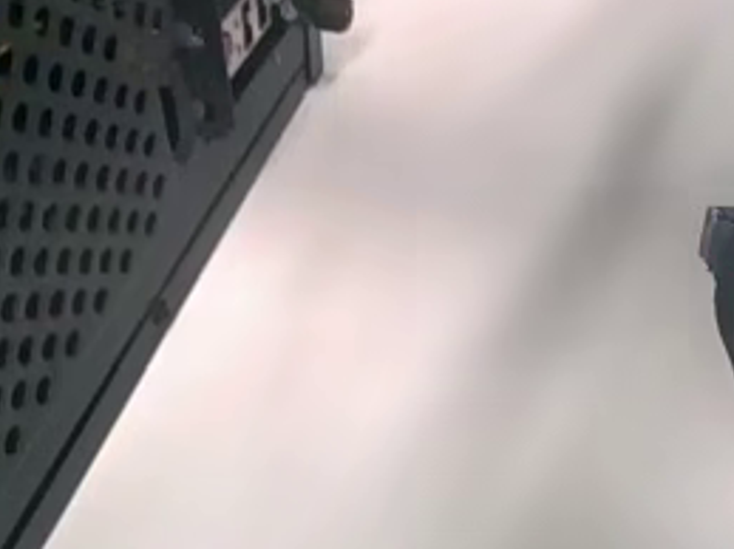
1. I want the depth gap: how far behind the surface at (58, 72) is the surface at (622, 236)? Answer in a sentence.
The surface at (622, 236) sits 3.1 in further back.
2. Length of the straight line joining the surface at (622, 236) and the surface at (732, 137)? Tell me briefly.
1.7 in
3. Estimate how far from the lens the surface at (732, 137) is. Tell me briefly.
Roughly 10.8 in from the viewpoint.
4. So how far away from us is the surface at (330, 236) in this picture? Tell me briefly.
Maybe 10.1 in.
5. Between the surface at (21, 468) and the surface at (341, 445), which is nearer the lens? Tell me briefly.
the surface at (21, 468)
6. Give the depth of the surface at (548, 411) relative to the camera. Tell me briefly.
8.8 in or so.
